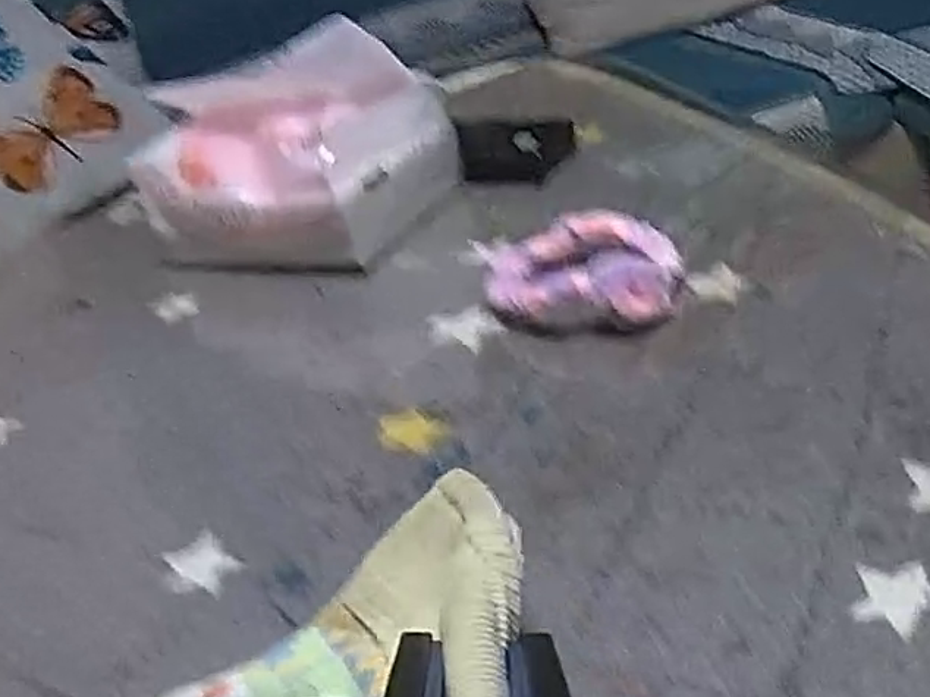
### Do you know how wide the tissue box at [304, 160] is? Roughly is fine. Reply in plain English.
Around 0.14m, I'd say.

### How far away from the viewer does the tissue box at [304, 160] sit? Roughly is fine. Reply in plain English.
It's roughly 0.42m from the lens.

